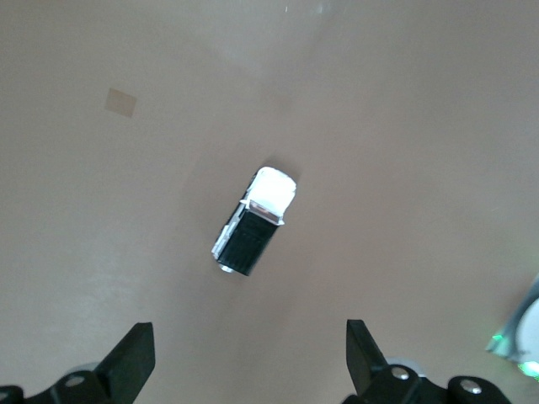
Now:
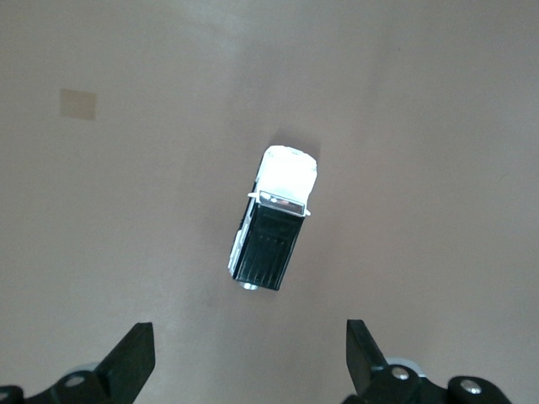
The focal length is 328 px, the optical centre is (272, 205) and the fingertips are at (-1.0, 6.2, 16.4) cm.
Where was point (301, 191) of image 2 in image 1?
[280, 205]
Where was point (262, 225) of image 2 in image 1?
[246, 226]
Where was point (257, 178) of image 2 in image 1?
[249, 188]
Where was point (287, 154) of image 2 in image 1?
[276, 176]
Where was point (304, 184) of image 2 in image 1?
[283, 201]
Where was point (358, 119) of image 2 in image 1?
[334, 159]
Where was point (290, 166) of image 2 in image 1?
[276, 185]
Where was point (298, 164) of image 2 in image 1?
[282, 185]
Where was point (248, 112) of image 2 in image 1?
[251, 137]
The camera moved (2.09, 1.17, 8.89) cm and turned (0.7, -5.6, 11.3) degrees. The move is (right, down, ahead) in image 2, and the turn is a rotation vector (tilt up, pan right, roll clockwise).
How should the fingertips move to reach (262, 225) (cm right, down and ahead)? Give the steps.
In image 1: (246, 226)
Lens distortion: small
Without the rotation = (246, 226) rotated by (-0.7, 5.6, -11.3) degrees = (283, 231)
Shift in x = 283 - 262 = 21 px
Pixels from centre = 283 - 272 = 11 px
Depth = (focal length * move right - pixels from centre * move ahead) / shift = (328 * 2.09 - 11 * 8.89) / 21 = (685.52 - 97.79) / 21 = 587.73 / 21 = 28.0 cm
Right of the camera = (x - centre x) * depth / focal length = (262 - 272) * 28.0 / 328 = -0.9 cm
Down from the camera = (y - centre y) * depth / focal length = (225 - 205) * 28.0 / 328 = 1.7 cm
Offset = (right, down, depth) - fingertips = (-0.9, 1.7, 28.0) - (-1.0, 6.2, 16.4) = (0.1, -4.5, 11.6) cm
Between the fingers? no
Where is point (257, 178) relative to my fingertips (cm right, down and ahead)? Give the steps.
In image 1: (249, 188)
Lens distortion: small
Without the rotation = (249, 188) rotated by (-0.7, 5.6, -11.3) degrees = (278, 194)
Shift in x = 278 - 257 = 21 px
Pixels from centre = 278 - 272 = 6 px
Depth = (focal length * move right - pixels from centre * move ahead) / shift = (328 * 2.09 - 6 * 8.89) / 21 = (685.52 - 53.34) / 21 = 632.18 / 21 = 30.1 cm
Right of the camera = (x - centre x) * depth / focal length = (257 - 272) * 30.1 / 328 = -1.4 cm
Down from the camera = (y - centre y) * depth / focal length = (178 - 205) * 30.1 / 328 = -2.5 cm
Offset = (right, down, depth) - fingertips = (-1.4, -2.5, 30.1) - (-1.0, 6.2, 16.4) = (-0.4, -8.7, 13.7) cm
Between the fingers? no
